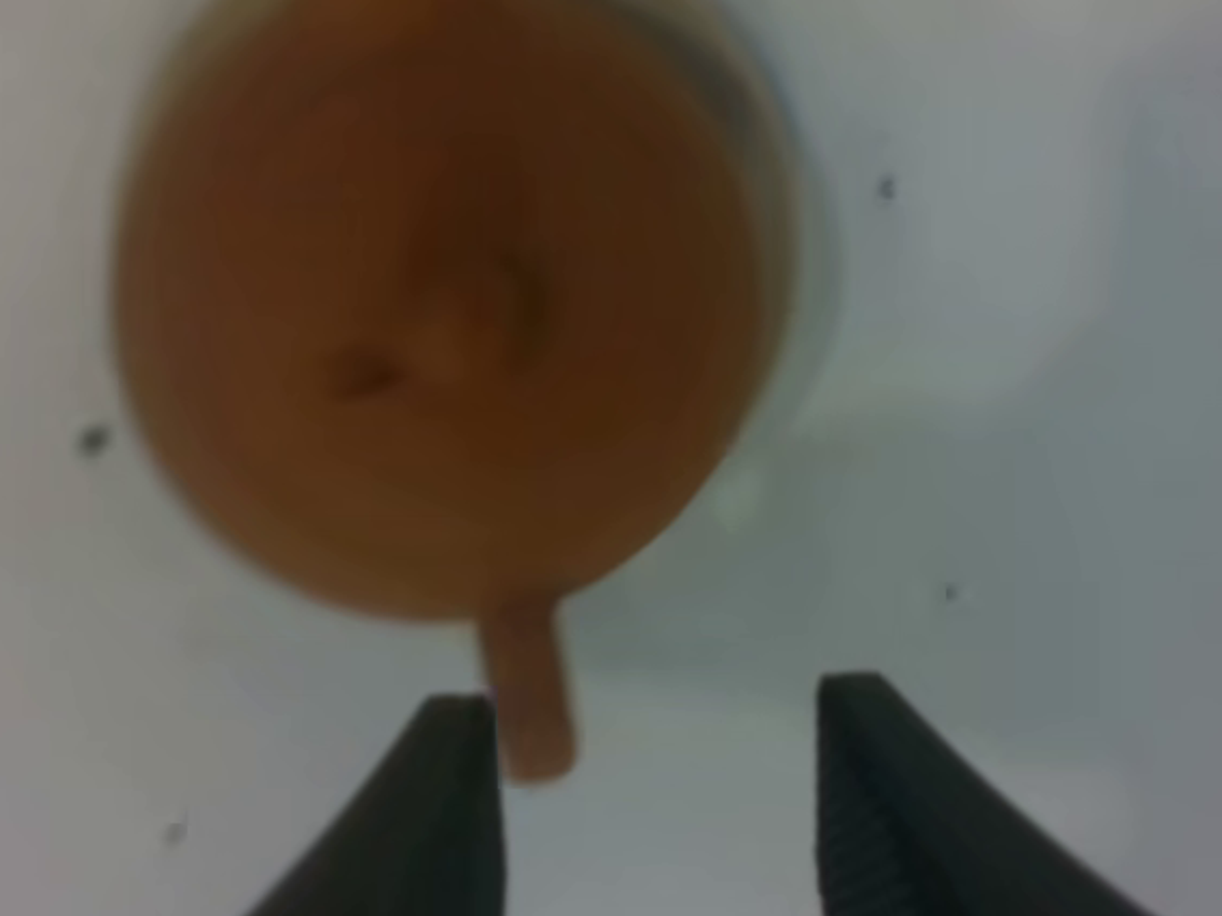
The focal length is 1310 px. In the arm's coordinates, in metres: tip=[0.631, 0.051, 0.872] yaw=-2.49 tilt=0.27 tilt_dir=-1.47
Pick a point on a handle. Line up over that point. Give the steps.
Handle: at (522, 656)
Going straight down, the gripper lands at: (549, 560)
Offset right in the image ≈ -0.004 m
Offset up in the image ≈ -0.015 m
Image right, in the arm's axes = (cos(yaw), sin(yaw)) = (cos(-2.49), sin(-2.49)) = (-0.795, -0.606)
Image up, in the arm's axes = (-sin(yaw), cos(yaw)) = (0.606, -0.795)
Move = offset right × image right + offset up × image up = -0.004 × (-0.795, -0.606) + (-0.015) × (0.606, -0.795) = (-0.006, 0.014) m
Goal = tip + move = (0.631, 0.051) + (-0.006, 0.014) = (0.625, 0.065) m
Length of the move = √((-0.006)² + 0.014²) = 0.015 m
Lined up before moving (within 0.02 m)? 0.015 < 0.02, so yes
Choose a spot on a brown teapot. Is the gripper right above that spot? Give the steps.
Brown teapot: at (440, 311)
Going straight down, the gripper lands at: (549, 560)
Offset right in the image ≈ -0.015 m
Offset up in the image ≈ 0.034 m
Image right, in the arm's axes = (cos(yaw), sin(yaw)) = (cos(-2.49), sin(-2.49)) = (-0.795, -0.606)
Image up, in the arm's axes = (-sin(yaw), cos(yaw)) = (0.606, -0.795)
Move = offset right × image right + offset up × image up = -0.015 × (-0.795, -0.606) + 0.034 × (0.606, -0.795) = (0.033, -0.018) m
Goal = tip + move = (0.631, 0.051) + (0.033, -0.018) = (0.664, 0.033) m
Length of the move = √(0.033² + (-0.018)²) = 0.038 m
Lined up (within 0.02 m)? 0.038 ≥ 0.02, so no
